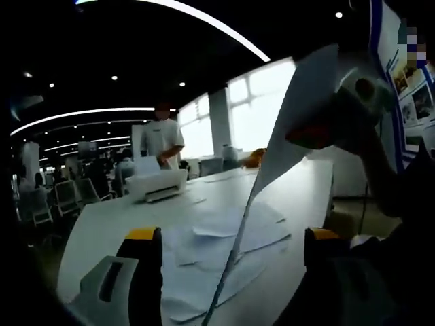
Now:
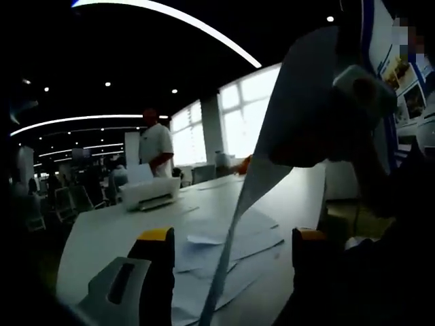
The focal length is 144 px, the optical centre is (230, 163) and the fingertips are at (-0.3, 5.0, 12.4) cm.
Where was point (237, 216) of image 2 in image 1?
[247, 206]
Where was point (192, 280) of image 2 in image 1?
[196, 272]
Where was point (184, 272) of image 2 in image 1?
[189, 265]
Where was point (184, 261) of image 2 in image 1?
[189, 254]
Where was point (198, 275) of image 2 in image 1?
[204, 268]
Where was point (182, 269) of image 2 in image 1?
[186, 262]
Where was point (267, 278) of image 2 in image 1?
[272, 272]
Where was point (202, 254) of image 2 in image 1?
[207, 246]
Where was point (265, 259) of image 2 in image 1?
[271, 253]
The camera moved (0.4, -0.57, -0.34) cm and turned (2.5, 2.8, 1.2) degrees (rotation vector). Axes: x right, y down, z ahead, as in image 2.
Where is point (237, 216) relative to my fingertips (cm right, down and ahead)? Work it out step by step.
Same point in image 1: (247, 206)
Lens distortion: small
Without the rotation = (247, 206) rotated by (-2.5, -2.8, -1.2) degrees = (241, 212)
Disparity in x = 241 − 237 = 4 px, too small to triangulate
Depth ≈ 13.9 cm
Right of the camera ≈ 0.7 cm
Down from the camera ≈ 5.5 cm
From the fingertips = (right, down, depth) − fingertips = (0.7, 5.5, 13.9) − (-0.3, 5.0, 12.4) = (1.0, 0.5, 1.5) cm
Between the fingers? maybe
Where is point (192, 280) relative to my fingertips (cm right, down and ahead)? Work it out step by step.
Same point in image 1: (196, 272)
Lens distortion: too large to triangulate
Depth ≈ 21.2 cm
Right of the camera ≈ -7.8 cm
Down from the camera ≈ 23.9 cm
From the fingertips = (right, down, depth) − fingertips = (-7.8, 23.9, 21.2) − (-0.3, 5.0, 12.4) = (-7.5, 18.9, 8.8) cm
Between the fingers? no
